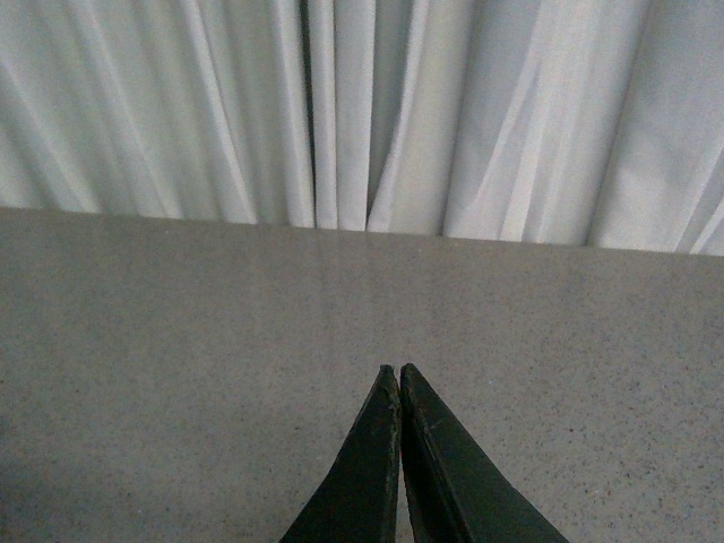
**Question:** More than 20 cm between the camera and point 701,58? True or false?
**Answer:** True.

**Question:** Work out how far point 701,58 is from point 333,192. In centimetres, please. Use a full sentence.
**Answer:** The straight-line distance between point 701,58 and point 333,192 is 39.1 cm.

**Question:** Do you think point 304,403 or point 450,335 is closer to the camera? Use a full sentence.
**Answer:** In this photo, of point 304,403 and point 450,335, the one closer to the camera is point 304,403.

